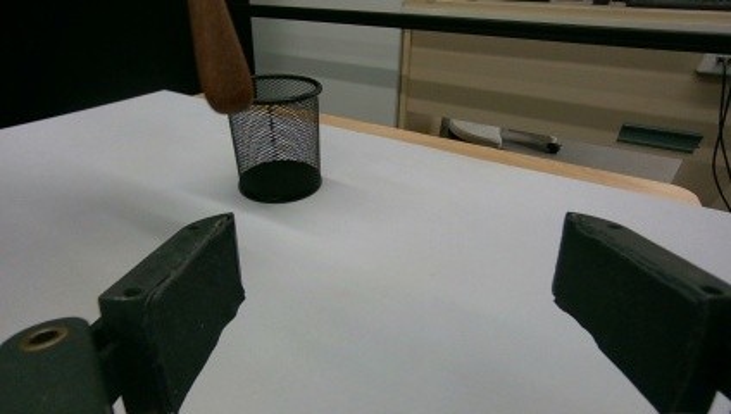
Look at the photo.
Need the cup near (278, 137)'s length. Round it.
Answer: about 13 cm
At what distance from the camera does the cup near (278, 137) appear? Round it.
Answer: about 32 cm
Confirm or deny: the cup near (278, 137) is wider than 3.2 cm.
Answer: yes
